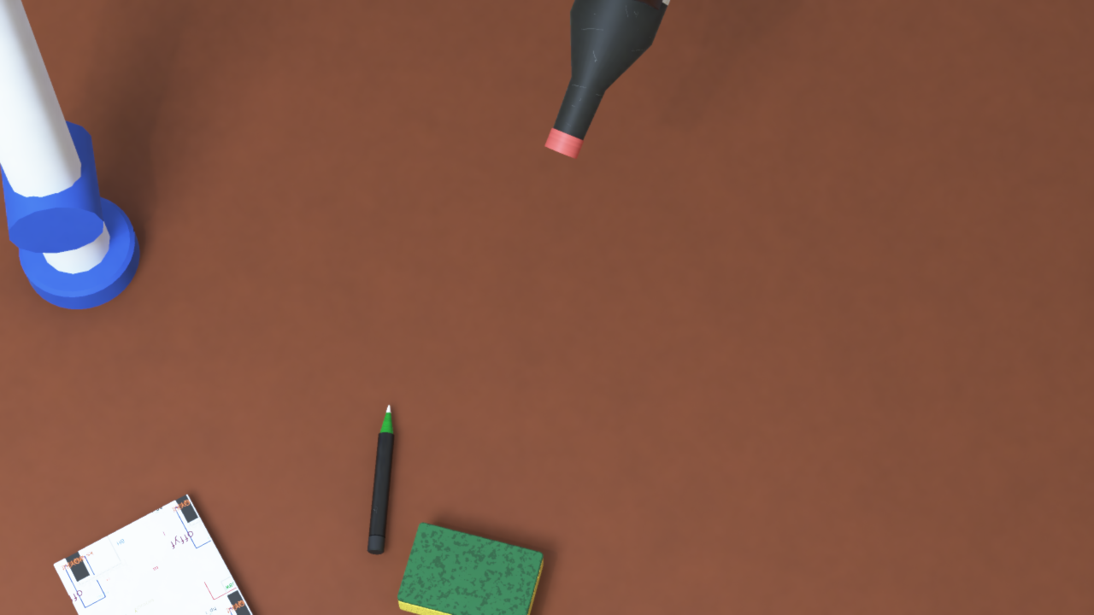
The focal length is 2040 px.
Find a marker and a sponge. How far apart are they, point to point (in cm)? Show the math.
Marker: at (381, 487), depth: about 185.9 cm
Sponge: at (467, 575), depth: about 180.6 cm
Gap across the image: about 10.9 cm
Depth gap = 185.9 - 180.6 = 5.3 cm
Total distance = sqrt(gap across the image^2 + depth gap^2) = sqrt(10.9^2 + 5.3^2) = 12.1 cm
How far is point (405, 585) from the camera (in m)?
1.802
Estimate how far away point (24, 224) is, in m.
1.797
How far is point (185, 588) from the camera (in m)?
1.818
